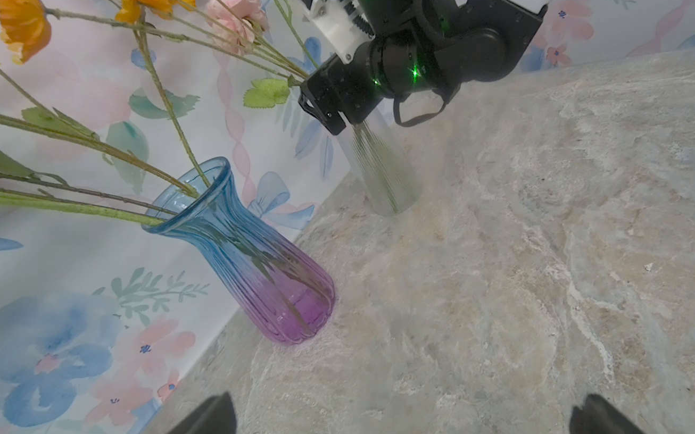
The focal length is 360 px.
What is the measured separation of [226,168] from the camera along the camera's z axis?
390 millimetres

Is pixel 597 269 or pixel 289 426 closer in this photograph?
pixel 597 269

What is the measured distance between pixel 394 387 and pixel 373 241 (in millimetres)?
216

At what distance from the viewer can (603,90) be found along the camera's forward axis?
0.476 metres

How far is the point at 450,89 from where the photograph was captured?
295 millimetres

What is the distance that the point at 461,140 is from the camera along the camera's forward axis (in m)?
0.591

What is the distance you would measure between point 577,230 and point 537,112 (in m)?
0.248

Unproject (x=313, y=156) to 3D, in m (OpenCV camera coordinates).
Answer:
(-0.061, -0.111, 0.714)

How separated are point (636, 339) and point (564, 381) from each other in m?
0.068

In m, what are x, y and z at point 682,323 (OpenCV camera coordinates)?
(0.273, 0.081, 0.253)

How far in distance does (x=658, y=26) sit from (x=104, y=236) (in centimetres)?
87.3

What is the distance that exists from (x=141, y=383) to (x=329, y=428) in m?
0.331

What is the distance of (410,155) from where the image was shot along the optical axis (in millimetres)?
647

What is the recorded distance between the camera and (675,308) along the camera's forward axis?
0.262m

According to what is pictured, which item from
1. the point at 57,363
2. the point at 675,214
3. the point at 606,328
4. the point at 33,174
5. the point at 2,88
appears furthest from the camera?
the point at 57,363

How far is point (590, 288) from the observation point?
31.2 cm

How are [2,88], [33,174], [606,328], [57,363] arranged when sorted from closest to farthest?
[606,328] → [33,174] → [2,88] → [57,363]

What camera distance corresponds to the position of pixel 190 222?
1.217 ft

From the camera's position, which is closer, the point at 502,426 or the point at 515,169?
the point at 502,426

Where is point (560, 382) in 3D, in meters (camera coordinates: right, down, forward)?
(0.181, 0.131, 0.280)

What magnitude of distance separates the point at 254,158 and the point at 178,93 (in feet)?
0.456

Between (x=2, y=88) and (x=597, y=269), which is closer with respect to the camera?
(x=597, y=269)

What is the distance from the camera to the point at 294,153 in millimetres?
688
